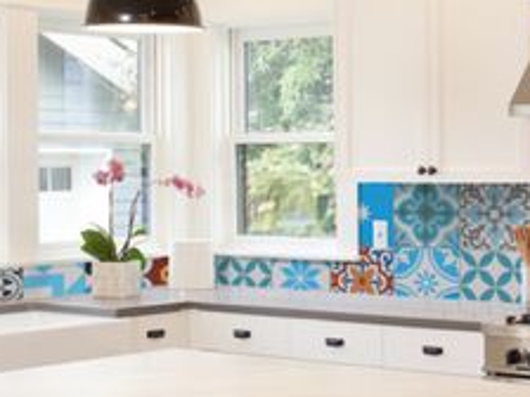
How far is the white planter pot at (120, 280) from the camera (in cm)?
591.4
